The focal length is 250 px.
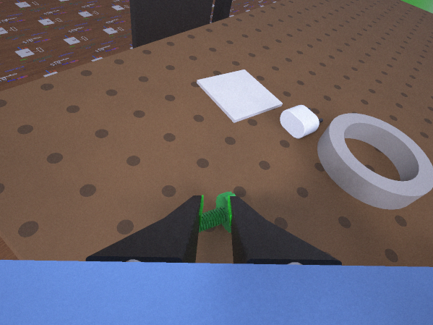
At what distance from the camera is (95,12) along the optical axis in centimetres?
227.3

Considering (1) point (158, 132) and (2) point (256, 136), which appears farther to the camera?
(2) point (256, 136)

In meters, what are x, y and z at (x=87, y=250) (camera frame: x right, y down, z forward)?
(-0.082, 0.056, 0.162)

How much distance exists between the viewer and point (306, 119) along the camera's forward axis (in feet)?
0.844

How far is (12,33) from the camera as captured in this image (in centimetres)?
184.0

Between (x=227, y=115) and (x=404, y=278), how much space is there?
9.46 inches

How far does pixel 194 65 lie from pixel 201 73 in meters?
0.017

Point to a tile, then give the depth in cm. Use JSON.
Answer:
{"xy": [238, 95], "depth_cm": 29.3}

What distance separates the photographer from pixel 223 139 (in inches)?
9.79

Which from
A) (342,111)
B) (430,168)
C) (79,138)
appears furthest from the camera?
(342,111)

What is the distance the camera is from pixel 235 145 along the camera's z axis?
0.247 metres

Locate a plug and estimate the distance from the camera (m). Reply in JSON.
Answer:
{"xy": [299, 121], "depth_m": 0.256}

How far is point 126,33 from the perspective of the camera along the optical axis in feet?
7.041

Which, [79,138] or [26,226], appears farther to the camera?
[79,138]

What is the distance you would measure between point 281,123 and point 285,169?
6.2cm

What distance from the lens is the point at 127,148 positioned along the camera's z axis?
0.719 feet

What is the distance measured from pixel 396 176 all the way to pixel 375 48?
345 mm

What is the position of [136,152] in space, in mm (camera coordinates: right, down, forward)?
(-69, -9, 218)

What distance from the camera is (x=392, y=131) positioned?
272 millimetres
